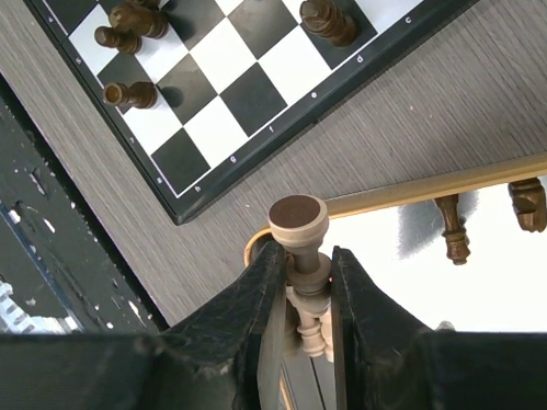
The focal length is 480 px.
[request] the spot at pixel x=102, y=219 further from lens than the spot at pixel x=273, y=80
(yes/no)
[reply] yes
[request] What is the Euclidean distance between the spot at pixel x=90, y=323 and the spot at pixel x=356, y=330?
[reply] 34.4 cm
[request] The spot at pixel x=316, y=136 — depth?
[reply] 28.7 cm
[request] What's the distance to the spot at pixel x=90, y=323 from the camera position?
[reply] 38.0 cm
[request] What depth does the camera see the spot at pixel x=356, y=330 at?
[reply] 8.0 cm
